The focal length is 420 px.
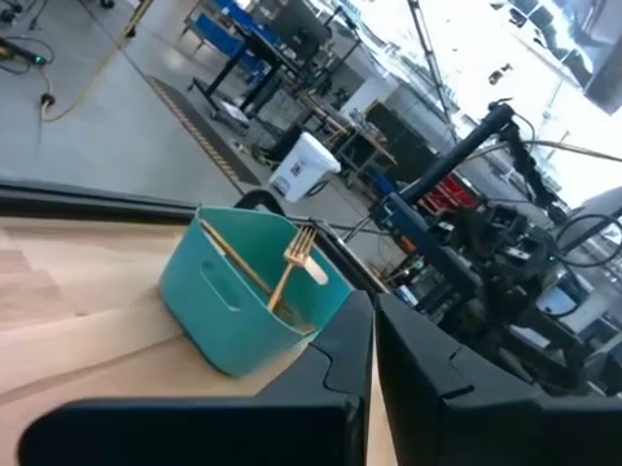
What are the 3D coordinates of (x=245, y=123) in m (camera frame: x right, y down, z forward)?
(-0.760, -1.288, 5.000)

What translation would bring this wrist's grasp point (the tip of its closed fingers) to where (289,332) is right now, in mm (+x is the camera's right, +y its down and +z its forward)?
(-33, 57, 221)

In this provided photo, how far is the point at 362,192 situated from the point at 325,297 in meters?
4.646

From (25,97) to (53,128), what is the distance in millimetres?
240

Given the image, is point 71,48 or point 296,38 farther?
point 296,38

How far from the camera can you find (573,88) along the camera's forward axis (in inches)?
147.12

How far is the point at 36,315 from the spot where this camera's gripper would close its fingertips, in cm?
25.1

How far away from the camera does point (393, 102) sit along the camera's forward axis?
477.6 centimetres

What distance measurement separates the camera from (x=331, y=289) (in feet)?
1.690

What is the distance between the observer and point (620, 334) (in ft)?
11.862

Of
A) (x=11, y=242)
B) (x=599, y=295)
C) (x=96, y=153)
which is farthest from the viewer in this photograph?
(x=599, y=295)

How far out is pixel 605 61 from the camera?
3.180m

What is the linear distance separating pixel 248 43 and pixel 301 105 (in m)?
0.880

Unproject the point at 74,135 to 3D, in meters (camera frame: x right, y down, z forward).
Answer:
(-1.344, -0.558, 2.463)

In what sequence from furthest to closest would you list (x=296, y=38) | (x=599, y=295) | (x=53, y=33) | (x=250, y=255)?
(x=296, y=38) → (x=599, y=295) → (x=53, y=33) → (x=250, y=255)

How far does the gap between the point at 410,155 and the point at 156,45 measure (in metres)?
3.335

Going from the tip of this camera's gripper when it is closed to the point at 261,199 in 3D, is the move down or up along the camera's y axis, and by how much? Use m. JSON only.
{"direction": "up", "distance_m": 0.076}

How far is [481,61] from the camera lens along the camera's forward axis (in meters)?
4.180

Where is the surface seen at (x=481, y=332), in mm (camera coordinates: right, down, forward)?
(298, 173, 712)

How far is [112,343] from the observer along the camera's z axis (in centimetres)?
29.4

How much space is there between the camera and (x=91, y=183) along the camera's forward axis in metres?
2.220

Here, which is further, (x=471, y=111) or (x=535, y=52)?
(x=471, y=111)

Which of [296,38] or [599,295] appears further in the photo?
[296,38]

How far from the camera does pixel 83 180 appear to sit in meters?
2.193

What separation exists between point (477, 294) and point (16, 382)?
0.692 m

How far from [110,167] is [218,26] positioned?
9.946 ft

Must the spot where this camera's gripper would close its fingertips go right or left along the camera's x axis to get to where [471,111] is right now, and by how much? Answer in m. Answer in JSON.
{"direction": "right", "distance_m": 1.658}
